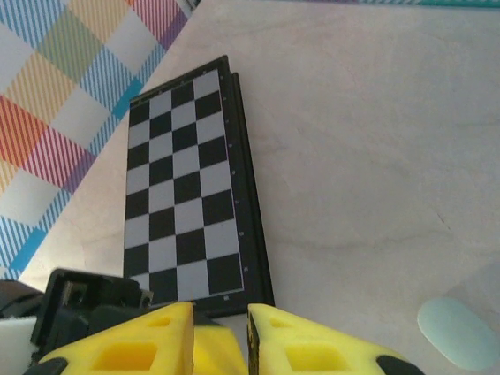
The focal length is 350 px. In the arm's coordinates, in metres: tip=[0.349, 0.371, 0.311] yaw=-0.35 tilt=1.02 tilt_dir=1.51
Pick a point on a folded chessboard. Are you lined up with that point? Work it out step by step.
Folded chessboard: at (184, 180)
Going straight down, the gripper lands at: (351, 360)
Gap right in the picture ≈ -0.164 m
Gap up in the picture ≈ 0.214 m
Picture right, in the arm's axes = (cos(yaw), sin(yaw)) = (cos(-0.35), sin(-0.35)) = (0.939, -0.343)
Picture up, in the arm's axes = (-sin(yaw), cos(yaw)) = (0.343, 0.939)
Move = gap right × picture right + gap up × picture up = -0.164 × (0.939, -0.343) + 0.214 × (0.343, 0.939) = (-0.081, 0.257) m
Goal = tip + move = (0.349, 0.371) + (-0.081, 0.257) = (0.268, 0.628) m
Length of the move = √((-0.081)² + 0.257²) = 0.269 m
Lined up (within 0.02 m)? 0.269 ≥ 0.02, so no
